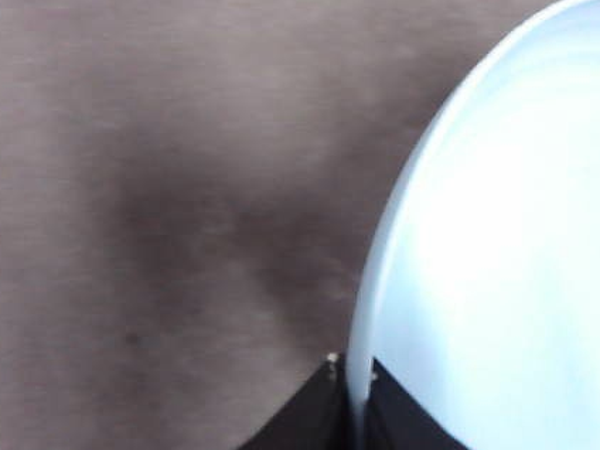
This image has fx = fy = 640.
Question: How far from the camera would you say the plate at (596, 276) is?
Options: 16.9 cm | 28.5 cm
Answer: 16.9 cm

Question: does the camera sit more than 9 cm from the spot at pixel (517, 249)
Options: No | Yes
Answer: Yes

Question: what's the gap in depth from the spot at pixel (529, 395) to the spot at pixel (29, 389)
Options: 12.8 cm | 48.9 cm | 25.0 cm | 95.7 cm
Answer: 12.8 cm

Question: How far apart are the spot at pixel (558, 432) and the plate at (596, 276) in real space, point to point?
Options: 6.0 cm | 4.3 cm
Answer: 4.3 cm

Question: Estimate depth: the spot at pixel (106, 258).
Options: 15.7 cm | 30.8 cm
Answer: 30.8 cm

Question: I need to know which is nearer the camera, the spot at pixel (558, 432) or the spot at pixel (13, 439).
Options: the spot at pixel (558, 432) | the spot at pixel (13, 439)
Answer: the spot at pixel (558, 432)

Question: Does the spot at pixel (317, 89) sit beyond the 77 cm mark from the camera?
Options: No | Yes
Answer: No

